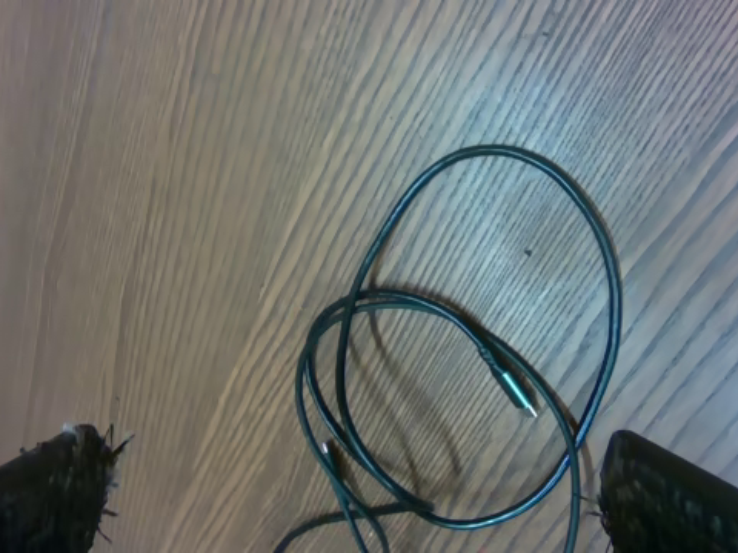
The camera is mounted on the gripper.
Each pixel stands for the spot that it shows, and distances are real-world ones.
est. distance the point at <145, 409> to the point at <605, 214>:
37.5 centimetres
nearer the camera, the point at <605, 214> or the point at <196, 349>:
The point at <605, 214>
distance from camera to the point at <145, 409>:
41.2 centimetres
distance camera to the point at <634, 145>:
20.9 centimetres
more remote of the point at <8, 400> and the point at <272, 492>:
The point at <8, 400>
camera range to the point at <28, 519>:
7.1 centimetres
